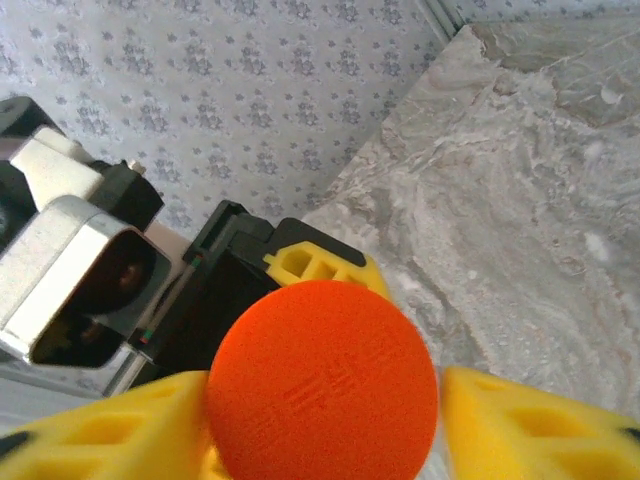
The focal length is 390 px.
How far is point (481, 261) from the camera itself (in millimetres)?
416

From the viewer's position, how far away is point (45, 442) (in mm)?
61

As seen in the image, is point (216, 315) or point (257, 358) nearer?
point (257, 358)

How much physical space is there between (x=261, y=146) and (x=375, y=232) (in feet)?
0.931

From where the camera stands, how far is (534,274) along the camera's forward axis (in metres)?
0.368

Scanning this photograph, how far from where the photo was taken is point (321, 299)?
0.284 ft

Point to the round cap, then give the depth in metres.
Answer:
(325, 385), 0.081 metres

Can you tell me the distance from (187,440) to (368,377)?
3.9 centimetres

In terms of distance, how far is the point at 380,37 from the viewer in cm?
69.8

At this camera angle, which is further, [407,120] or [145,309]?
[407,120]

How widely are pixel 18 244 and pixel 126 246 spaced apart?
2.6cm

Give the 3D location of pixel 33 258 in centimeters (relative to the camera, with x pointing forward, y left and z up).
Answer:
(10.0, 7.5, -0.5)

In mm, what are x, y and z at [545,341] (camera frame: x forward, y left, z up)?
(332, -192, -87)

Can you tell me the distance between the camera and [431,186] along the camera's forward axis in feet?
1.730

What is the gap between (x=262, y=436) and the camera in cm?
7.8

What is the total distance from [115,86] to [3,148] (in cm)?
54.0

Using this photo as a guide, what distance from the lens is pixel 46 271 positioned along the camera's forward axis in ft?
0.326

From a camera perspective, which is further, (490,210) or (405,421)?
(490,210)
